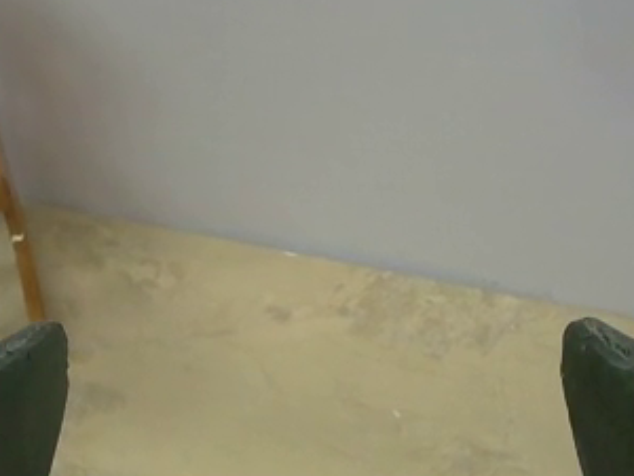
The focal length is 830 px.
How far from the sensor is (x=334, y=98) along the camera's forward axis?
64.1 cm

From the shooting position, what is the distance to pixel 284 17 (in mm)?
597

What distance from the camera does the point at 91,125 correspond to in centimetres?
71.7

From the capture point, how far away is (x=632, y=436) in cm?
11.7

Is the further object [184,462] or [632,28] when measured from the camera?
[184,462]

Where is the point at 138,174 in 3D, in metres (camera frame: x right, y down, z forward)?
(-0.160, -0.057, 0.747)

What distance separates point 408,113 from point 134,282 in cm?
29.0

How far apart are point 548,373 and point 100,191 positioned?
435mm

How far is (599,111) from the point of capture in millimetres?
599

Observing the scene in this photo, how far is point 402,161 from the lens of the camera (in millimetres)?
672

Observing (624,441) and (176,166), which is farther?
(176,166)

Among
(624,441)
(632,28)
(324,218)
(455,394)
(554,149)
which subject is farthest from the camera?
(324,218)

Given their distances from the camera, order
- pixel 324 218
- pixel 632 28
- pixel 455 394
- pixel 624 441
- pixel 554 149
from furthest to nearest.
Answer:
pixel 324 218
pixel 455 394
pixel 554 149
pixel 632 28
pixel 624 441

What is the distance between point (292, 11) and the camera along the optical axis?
59.2 cm

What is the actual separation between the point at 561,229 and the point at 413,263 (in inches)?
5.40

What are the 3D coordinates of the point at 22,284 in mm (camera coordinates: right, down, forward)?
(-246, 39, 693)

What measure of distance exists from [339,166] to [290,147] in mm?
43

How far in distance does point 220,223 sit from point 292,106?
0.536 feet

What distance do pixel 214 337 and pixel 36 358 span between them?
0.580 meters

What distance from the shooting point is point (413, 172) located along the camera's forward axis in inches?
26.65

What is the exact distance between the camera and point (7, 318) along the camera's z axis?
709mm

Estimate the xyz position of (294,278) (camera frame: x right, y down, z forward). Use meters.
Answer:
(-0.020, 0.036, 0.755)

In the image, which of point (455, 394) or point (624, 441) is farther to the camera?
point (455, 394)
